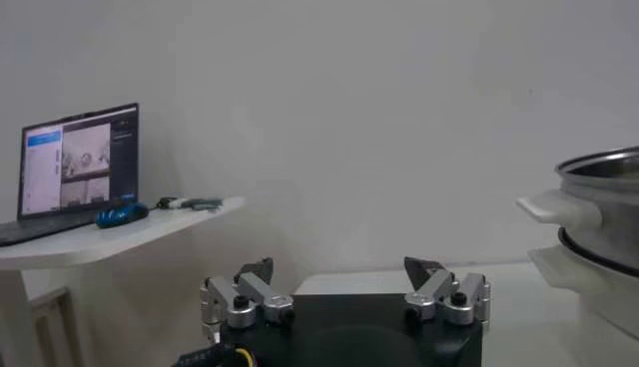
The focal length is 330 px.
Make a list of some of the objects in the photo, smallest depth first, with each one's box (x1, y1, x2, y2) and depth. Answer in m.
silver cooking pot: [517, 147, 639, 274], 0.262 m
white electric cooker: [517, 148, 639, 367], 0.276 m
blue computer mouse: [96, 202, 149, 228], 0.503 m
black laptop: [0, 104, 139, 246], 0.735 m

